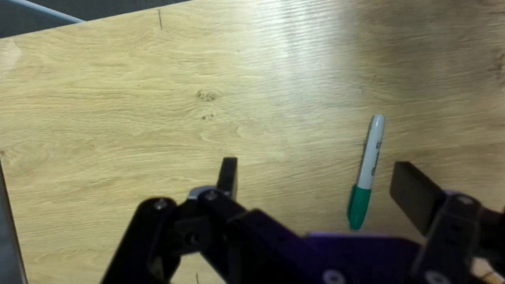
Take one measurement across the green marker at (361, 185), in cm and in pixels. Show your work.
True size ≈ 14.1 cm
Endpoints: (352, 230), (377, 115)
Apparent size = √((377 − 352)² + (230 − 115)²) = 118 px
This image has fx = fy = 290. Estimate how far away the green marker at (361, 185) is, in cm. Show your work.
Depth = focal length × true size / apparent size = 290 × 14.1 / 118 = 34.7 cm
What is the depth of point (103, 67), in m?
0.38
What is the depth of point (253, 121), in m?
0.36
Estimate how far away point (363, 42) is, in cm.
32.7
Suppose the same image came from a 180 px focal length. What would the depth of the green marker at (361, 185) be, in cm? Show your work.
Depth = focal length × true size / apparent size = 180 × 14.1 / 118 = 21.5 cm
